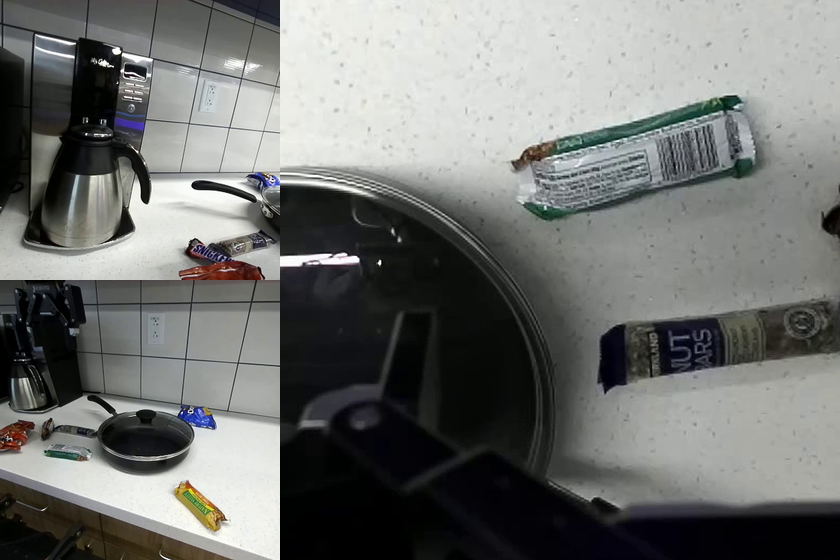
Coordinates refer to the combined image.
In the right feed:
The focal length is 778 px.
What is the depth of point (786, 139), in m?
0.45
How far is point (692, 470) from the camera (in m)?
0.52
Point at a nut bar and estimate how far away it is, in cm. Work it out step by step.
Location: (722, 340)
Endpoints: (717, 314), (725, 366)
Span in pixels = √((725 − 717)² + (366 − 314)²) = 53 px
True span ≈ 3.1 cm
Depth = focal length × true span / span in pixels = 778 × 3.1 / 53 = 45.5 cm
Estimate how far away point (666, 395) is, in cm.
49.8
